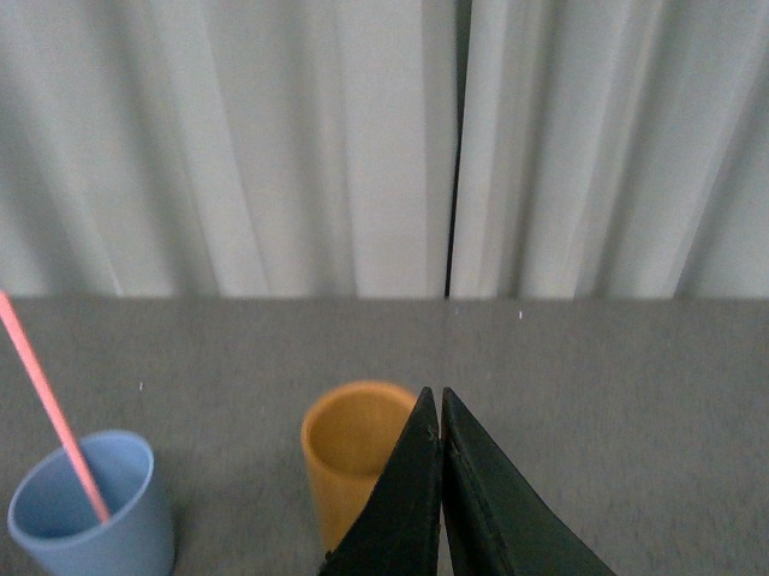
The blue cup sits 33.1 cm from the gripper's fingertips.
